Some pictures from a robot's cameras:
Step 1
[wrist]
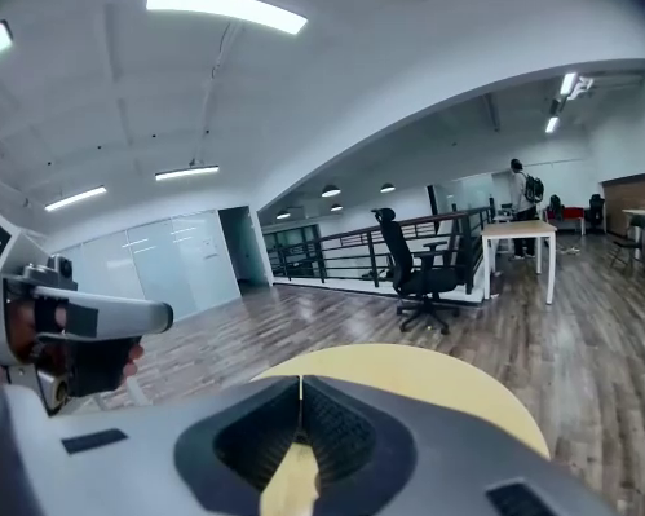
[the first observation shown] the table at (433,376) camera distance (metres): 0.33
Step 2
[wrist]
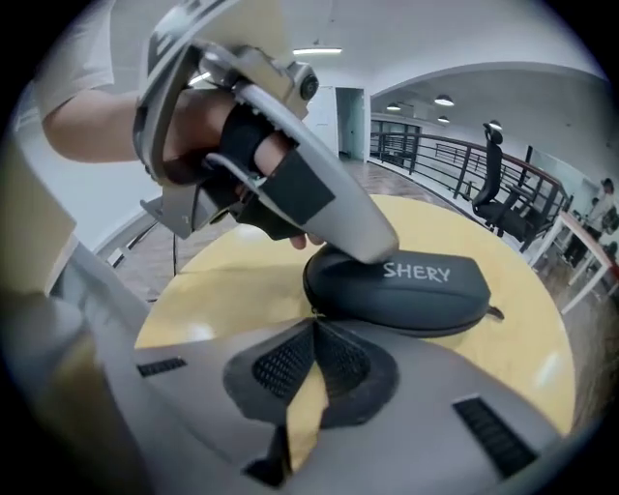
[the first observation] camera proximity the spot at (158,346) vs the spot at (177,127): spot at (158,346)
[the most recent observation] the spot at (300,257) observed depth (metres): 0.19
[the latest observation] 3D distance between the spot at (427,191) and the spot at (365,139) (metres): 2.83
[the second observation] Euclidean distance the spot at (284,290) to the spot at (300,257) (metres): 0.05
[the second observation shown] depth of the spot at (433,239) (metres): 0.19
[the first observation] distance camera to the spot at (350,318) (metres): 2.27
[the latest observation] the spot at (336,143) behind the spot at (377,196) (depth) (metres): 3.59
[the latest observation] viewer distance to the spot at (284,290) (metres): 0.15
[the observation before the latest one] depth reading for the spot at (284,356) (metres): 1.72
